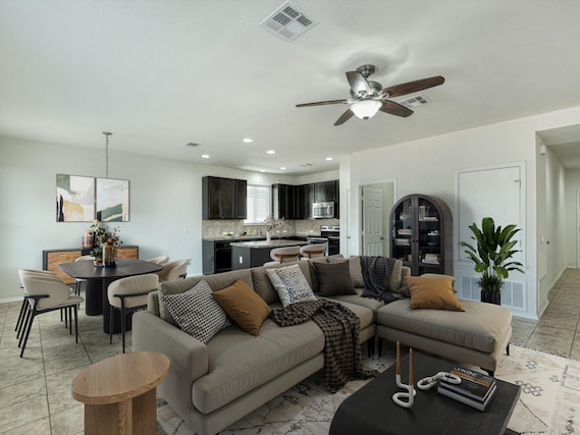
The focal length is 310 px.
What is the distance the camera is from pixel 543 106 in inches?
150

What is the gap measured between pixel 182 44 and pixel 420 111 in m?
2.97

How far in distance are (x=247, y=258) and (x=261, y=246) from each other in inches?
15.6

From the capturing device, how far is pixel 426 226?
4995 millimetres

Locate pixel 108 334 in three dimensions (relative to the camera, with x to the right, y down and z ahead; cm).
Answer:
(-217, 140, 366)

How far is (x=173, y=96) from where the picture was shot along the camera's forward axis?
3439 millimetres

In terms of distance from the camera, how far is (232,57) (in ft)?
8.62

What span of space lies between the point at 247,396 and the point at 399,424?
3.07 ft

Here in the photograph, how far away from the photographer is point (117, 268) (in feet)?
12.8

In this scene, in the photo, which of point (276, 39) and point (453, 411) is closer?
point (453, 411)

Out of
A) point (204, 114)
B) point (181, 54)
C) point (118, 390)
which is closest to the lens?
point (118, 390)

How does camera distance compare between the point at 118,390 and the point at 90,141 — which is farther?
the point at 90,141

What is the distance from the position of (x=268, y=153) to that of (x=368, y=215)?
2418mm

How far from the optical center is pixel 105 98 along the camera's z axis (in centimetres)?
346

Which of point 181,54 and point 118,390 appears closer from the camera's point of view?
point 118,390

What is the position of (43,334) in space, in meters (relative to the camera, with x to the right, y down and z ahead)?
(-2.93, 1.39, 3.63)

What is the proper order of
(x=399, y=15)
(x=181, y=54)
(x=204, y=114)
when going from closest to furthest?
1. (x=399, y=15)
2. (x=181, y=54)
3. (x=204, y=114)

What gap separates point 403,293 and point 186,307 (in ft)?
8.10

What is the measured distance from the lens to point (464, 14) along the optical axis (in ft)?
6.87

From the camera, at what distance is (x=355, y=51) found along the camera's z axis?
253 centimetres

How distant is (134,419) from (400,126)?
15.0ft

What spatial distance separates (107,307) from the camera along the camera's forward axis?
144 inches

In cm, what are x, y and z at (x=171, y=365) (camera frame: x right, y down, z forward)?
(-77, 97, 201)
